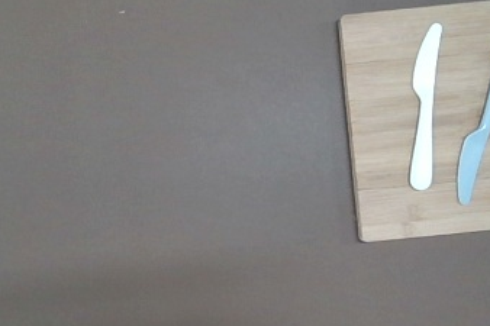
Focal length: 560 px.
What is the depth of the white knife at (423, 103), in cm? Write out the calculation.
True size: about 16.4 cm
Endpoints: (418, 189), (428, 31)
Apparent size = sqrt((428 - 418)^2 + (189 - 31)^2) = 158 px
Depth = focal length * true size / apparent size = 560 * 16.4 / 158 = 58.1 cm
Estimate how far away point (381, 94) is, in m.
0.583
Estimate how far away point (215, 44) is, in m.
0.598
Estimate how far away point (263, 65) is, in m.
0.598
